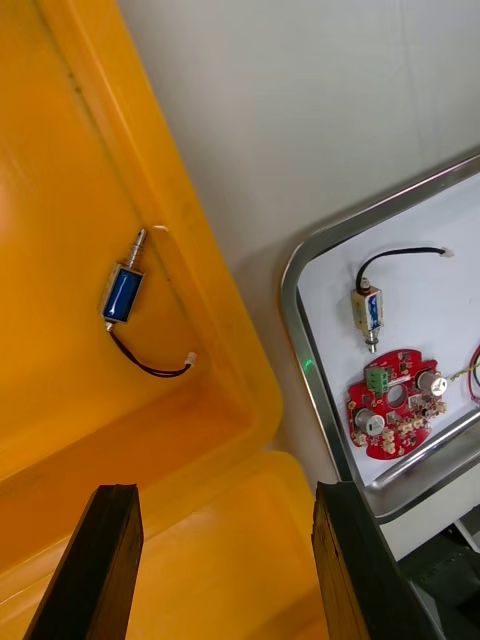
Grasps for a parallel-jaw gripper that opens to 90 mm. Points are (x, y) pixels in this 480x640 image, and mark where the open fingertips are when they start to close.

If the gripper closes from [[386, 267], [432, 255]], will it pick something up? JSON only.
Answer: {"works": false, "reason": "misses"}

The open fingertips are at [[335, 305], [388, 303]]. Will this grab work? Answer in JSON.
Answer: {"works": true}

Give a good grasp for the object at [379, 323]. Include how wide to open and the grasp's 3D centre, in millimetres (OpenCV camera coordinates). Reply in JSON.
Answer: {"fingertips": [[337, 315], [385, 302]], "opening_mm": 41, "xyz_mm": [95, -1, 282]}

